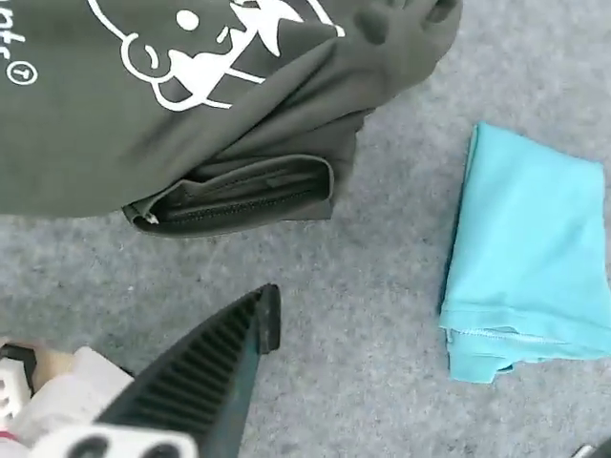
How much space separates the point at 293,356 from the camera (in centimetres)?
27.7

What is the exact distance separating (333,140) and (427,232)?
99 millimetres

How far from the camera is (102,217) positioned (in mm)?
232

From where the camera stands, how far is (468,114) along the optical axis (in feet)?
1.03

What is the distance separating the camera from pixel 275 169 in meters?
0.25

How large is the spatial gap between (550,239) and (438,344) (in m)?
0.11

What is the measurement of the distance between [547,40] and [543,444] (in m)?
0.33

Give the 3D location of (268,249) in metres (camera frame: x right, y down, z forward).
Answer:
(-0.028, 0.012, 0.266)

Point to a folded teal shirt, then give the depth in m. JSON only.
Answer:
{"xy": [530, 268], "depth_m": 0.315}

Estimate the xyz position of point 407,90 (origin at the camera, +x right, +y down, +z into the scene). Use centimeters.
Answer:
(6.3, -9.5, 29.5)

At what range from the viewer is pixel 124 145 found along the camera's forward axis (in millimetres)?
216

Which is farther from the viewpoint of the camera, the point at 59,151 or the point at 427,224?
the point at 427,224

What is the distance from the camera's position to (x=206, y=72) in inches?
8.77

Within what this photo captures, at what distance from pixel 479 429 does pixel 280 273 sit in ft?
0.70

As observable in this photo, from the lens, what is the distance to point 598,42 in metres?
0.36

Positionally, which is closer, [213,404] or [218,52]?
[213,404]

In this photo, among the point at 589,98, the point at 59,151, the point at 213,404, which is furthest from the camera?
the point at 589,98

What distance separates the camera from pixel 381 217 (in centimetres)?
29.4
